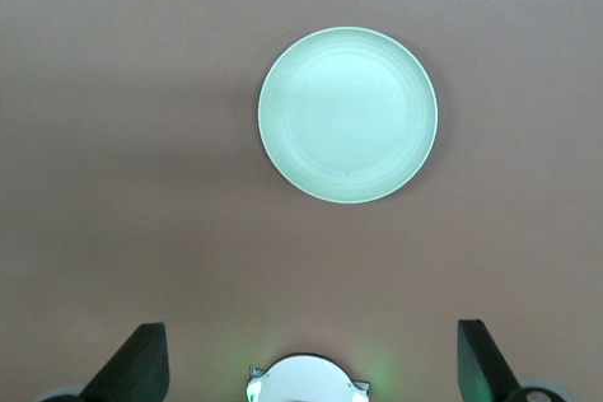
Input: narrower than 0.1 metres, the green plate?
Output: no
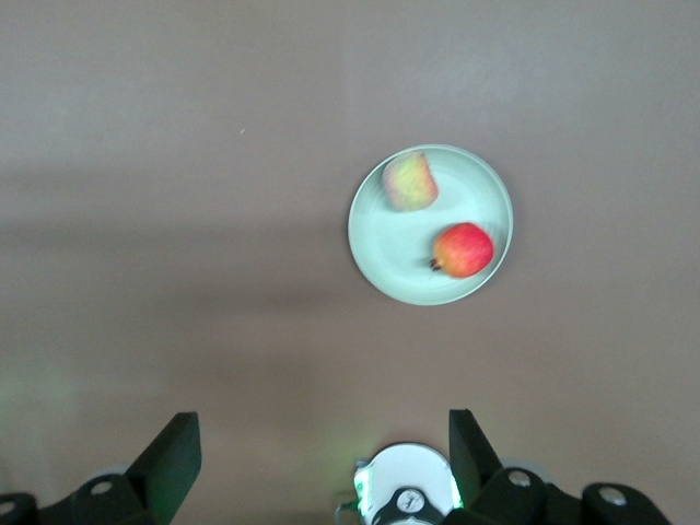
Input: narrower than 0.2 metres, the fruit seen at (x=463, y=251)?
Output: yes
